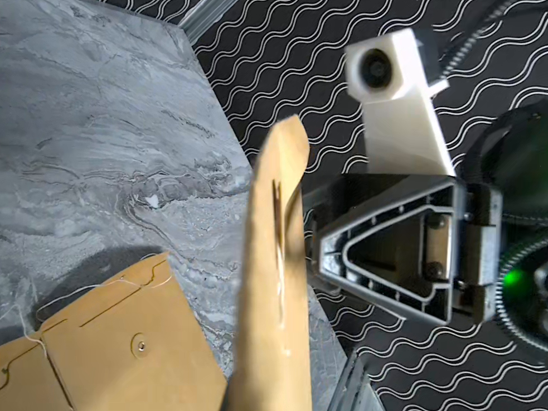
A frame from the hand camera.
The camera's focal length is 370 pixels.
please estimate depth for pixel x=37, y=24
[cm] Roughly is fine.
45 cm
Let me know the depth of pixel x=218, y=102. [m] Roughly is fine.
0.75 m
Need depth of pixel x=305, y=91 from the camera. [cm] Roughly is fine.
73 cm
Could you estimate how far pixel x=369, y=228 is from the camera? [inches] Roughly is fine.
7 in
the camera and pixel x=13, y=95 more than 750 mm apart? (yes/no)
no
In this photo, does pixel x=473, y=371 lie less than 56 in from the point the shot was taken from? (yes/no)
yes
